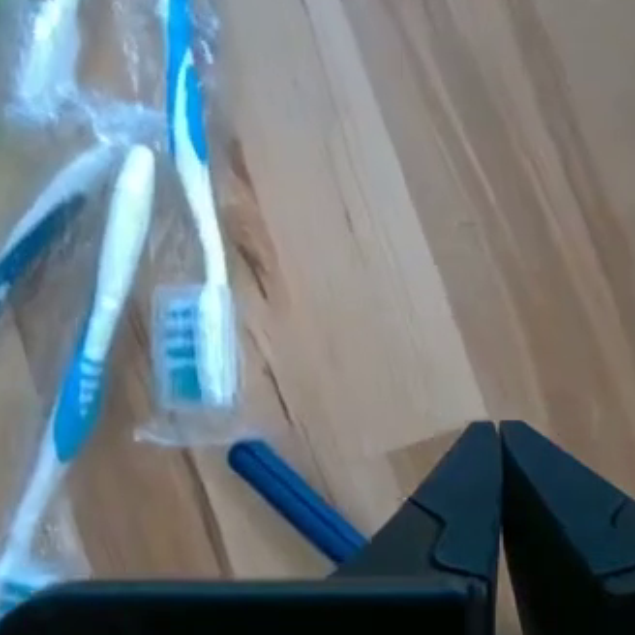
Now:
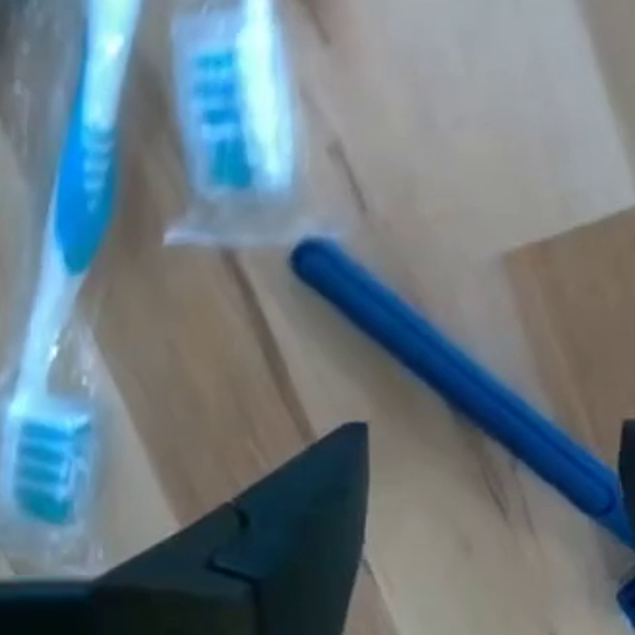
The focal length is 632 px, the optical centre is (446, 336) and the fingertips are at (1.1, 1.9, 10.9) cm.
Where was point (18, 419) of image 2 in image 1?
[1, 577]
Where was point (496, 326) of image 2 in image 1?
[382, 501]
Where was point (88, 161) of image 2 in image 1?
[83, 380]
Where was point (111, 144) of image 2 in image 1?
[101, 369]
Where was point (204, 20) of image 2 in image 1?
[178, 287]
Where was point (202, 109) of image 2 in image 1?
[170, 347]
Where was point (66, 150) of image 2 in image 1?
[69, 375]
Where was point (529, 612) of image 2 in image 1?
out of view
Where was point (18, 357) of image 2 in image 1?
[9, 525]
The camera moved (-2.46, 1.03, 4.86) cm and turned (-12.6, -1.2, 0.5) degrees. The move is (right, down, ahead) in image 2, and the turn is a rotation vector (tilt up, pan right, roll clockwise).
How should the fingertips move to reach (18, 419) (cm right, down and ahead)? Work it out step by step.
Same point in image 1: (1, 577)
Lens distortion: small
Without the rotation = (1, 577) rotated by (12.6, 1.2, -0.5) degrees = (46, 429)
Disparity in x = 46 − 18 = 28 px
Pixels from centre = 46 − 446 = -400 px
Depth = (focal length × move right − pixels from centre × move ahead) / disparity = (632 × (-2.46) − (-400) × 4.86) / 28 = (-1554.72 − (-1944)) / 28 = 389.28 / 28 = 13.9 cm
Right of the camera = (x − centre x) × depth / focal length = (18 − 446) × 13.9 / 632 = -9.4 cm
Down from the camera = (y − centre y) × depth / focal length = (419 − 336) × 13.9 / 632 = 1.8 cm
From the fingertips = (right, down, depth) − fingertips = (-9.4, 1.8, 13.9) − (1.1, 1.9, 10.9) = (-10.5, -0.1, 3.0) cm
Would closing now pinch that exact spot? no
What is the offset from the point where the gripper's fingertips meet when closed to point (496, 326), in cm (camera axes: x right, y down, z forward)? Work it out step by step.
Same point in image 1: (382, 501)
Lens distortion: small
Without the rotation = (382, 501) rotated by (12.6, 1.2, -0.5) degrees = (398, 359)
Disparity in x = 398 − 496 = -98 px
Pixels from centre = 398 − 446 = -48 px
Depth = (focal length × move right − pixels from centre × move ahead) / disparity = (632 × (-2.46) − (-48) × 4.86) / (-98) = (-1554.72 − (-233.28)) / (-98) = -1321.44 / (-98) = 13.5 cm
Right of the camera = (x − centre x) × depth / focal length = (496 − 446) × 13.5 / 632 = 1.1 cm
Down from the camera = (y − centre y) × depth / focal length = (326 − 336) × 13.5 / 632 = -0.2 cm
From the fingertips = (right, down, depth) − fingertips = (1.1, -0.2, 13.5) − (1.1, 1.9, 10.9) = (0.0, -2.1, 2.6) cm
Would closing now pinch that exact spot? no
